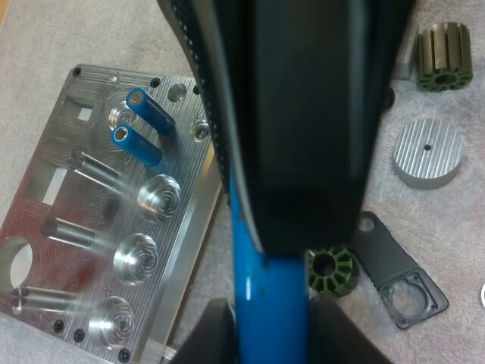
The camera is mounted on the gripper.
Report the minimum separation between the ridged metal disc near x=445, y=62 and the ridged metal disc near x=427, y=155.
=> 35 millimeters
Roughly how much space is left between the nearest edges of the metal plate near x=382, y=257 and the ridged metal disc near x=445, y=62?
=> 110 millimeters
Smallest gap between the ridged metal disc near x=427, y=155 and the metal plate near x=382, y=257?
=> 32 millimeters
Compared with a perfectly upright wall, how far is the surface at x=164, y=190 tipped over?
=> 79°
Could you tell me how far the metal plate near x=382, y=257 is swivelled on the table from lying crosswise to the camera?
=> 64°
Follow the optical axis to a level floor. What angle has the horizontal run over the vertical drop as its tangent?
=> 28°
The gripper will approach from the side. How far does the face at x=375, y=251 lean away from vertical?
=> 87°
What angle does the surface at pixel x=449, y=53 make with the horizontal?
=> 13°
